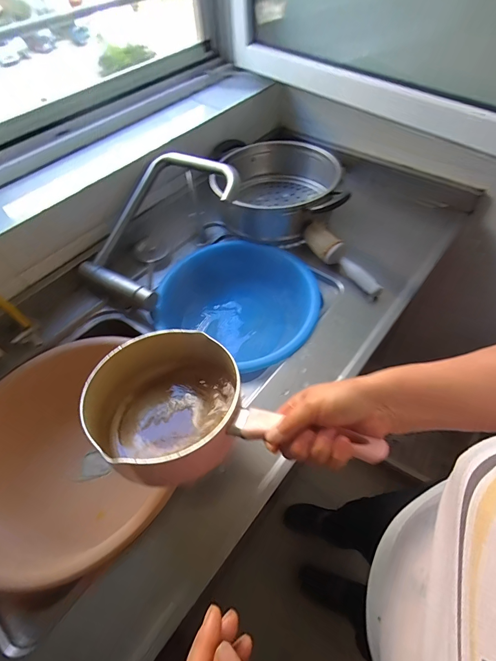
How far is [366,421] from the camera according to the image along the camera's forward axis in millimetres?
309

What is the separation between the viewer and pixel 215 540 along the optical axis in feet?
1.661

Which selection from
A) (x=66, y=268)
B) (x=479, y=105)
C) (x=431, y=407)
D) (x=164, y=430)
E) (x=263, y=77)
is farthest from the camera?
(x=263, y=77)

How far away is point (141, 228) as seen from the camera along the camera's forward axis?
73.5cm

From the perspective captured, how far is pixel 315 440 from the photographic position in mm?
308

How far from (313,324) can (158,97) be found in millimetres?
692

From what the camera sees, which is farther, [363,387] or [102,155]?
[102,155]

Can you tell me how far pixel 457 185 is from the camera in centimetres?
76.8

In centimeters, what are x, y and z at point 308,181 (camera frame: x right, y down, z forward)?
(15.8, -38.5, 83.7)

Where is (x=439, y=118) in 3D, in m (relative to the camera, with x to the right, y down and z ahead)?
(0.340, -0.377, 0.576)

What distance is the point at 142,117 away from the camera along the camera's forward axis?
0.821m

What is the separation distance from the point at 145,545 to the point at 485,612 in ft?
1.503

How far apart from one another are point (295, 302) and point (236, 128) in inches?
22.47

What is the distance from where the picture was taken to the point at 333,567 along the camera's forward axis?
0.990 metres

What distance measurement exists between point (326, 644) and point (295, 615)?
0.102m

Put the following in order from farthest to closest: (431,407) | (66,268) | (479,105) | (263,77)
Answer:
(263,77)
(66,268)
(479,105)
(431,407)

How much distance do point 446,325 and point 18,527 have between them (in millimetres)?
1106

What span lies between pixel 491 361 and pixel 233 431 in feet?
0.861

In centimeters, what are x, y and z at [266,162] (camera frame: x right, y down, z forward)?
(4.8, -43.8, 84.2)

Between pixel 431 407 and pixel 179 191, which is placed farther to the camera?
pixel 179 191

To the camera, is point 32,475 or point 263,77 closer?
point 32,475

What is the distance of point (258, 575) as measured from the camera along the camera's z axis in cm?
100.2

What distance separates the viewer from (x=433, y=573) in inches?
8.81
